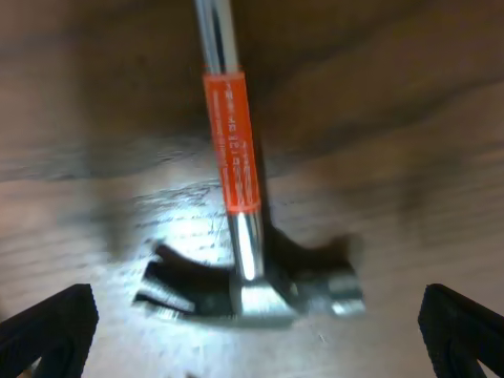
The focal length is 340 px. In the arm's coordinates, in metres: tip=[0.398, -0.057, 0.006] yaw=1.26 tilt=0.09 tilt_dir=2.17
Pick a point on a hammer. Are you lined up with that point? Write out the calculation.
Hammer: pixel (256, 295)
Spot straight below the gripper: (253, 298)
Offset right in the image ≈ 0.001 m
Offset up in the image ≈ 0.001 m
Image right, in the arm's axes = (cos(yaw), sin(yaw)) = (cos(1.26), sin(1.26)) = (0.306, 0.952)
Image up, in the arm's axes = (-sin(yaw), cos(yaw)) = (-0.952, 0.306)
Move = offset right * image right + offset up * image up = 0.001 * (0.306, 0.952) + 0.001 * (-0.952, 0.306) = (-0.001, 0.001) m
New position = tip + move = (0.398, -0.057) + (-0.001, 0.001) = (0.397, -0.056) m
Length of the move = sqrt((-0.001)^2 + 0.001^2) = 0.001 m
Lined up (within 0.02 m)? 0.001 < 0.02, so yes
